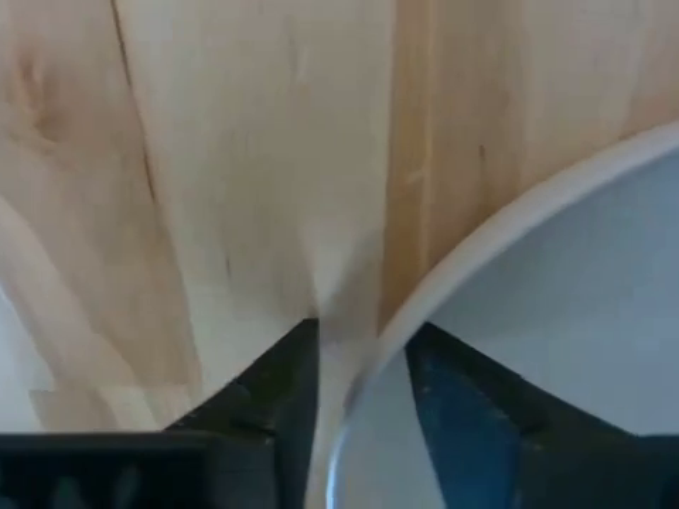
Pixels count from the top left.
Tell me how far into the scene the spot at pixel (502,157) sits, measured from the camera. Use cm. About 9.2 centimetres from the camera.
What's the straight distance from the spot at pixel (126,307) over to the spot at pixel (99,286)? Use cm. About 0.7 centimetres.
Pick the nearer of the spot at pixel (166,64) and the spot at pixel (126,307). The spot at pixel (166,64) is in front.
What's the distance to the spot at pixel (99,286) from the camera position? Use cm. Approximately 9.8 centimetres.
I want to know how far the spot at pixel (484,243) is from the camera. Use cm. It's about 9.5 centimetres away.
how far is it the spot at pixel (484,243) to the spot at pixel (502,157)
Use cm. About 1.8 centimetres apart.
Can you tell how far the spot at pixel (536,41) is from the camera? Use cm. About 8.2 centimetres from the camera.
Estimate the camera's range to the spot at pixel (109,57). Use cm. Roughly 7.6 centimetres.
